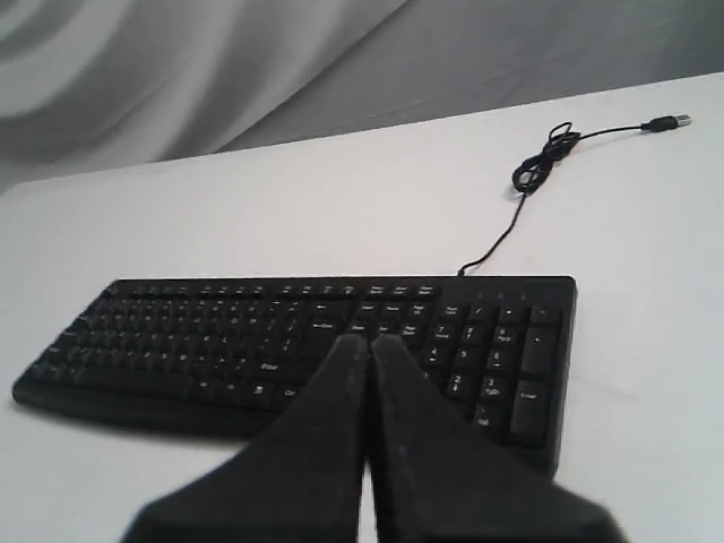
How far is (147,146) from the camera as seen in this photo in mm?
1375

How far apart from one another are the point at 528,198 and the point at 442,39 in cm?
68.4

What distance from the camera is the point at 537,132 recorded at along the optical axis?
596 millimetres

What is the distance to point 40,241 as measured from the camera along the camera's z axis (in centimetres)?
76.9

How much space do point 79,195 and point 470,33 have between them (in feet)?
2.442

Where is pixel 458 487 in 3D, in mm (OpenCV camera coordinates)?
(11, 26, 61)

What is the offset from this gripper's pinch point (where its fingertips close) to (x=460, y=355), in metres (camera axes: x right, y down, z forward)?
(0.058, 0.030, 0.215)

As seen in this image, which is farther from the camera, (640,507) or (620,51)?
(620,51)

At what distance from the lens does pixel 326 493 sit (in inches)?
2.29

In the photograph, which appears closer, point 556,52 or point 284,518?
point 284,518

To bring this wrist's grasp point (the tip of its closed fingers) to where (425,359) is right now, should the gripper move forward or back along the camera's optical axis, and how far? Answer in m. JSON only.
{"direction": "forward", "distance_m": 0.222}

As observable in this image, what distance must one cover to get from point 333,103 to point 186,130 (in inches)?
14.62

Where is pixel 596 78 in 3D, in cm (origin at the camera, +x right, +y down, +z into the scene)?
(42.4, -30.9, 101.3)

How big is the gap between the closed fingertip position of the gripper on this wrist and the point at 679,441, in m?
0.228

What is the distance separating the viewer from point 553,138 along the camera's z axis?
1.849 feet

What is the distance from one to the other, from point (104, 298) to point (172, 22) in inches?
33.43

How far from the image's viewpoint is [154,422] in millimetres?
383

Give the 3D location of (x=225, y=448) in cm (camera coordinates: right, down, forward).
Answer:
(-8.7, 12.7, 35.8)

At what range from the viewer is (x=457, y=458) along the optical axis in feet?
0.226

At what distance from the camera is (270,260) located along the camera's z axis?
541mm

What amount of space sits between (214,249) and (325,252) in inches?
5.65

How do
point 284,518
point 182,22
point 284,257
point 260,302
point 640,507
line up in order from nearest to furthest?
point 284,518
point 640,507
point 260,302
point 284,257
point 182,22

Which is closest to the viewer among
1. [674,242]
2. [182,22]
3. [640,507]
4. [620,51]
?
[640,507]

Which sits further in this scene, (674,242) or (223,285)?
(223,285)

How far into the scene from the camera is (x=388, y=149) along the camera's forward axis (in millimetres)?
679

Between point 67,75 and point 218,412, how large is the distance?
47.61 inches

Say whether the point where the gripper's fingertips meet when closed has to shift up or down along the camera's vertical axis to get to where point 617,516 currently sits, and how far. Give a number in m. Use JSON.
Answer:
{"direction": "down", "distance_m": 0.088}
